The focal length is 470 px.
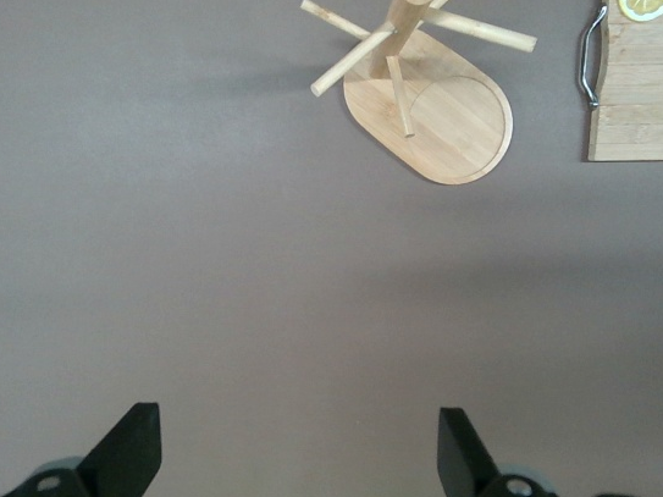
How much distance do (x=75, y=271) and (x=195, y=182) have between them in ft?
0.66

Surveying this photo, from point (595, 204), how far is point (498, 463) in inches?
14.88

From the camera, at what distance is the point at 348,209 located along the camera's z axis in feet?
1.96

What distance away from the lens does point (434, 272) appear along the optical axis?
0.61 meters

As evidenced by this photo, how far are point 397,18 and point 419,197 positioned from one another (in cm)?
29.0

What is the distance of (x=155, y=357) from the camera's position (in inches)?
24.94

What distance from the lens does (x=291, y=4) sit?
1.815 ft

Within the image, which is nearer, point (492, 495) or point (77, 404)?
point (492, 495)

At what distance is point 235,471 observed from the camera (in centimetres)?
66.6

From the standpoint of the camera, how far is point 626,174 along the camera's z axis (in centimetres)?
59.0

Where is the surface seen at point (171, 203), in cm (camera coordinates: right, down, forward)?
(-20.1, -5.7, 59.5)

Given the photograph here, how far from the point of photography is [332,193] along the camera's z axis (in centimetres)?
59.4

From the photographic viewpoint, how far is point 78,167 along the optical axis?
1.926 ft

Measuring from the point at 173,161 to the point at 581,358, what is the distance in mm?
593

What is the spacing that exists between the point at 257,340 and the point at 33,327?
0.985 ft

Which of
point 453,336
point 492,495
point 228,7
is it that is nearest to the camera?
point 492,495

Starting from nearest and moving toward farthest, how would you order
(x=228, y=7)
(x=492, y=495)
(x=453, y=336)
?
(x=492, y=495) → (x=228, y=7) → (x=453, y=336)

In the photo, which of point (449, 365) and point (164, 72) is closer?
point (164, 72)

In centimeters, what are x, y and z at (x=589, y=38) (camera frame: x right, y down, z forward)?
(30.3, -24.7, 55.6)

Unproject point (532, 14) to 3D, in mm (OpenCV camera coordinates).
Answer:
(237, -275, 556)

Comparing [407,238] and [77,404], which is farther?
[77,404]

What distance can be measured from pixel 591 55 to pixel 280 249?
0.44 metres

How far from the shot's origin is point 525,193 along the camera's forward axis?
0.59 metres
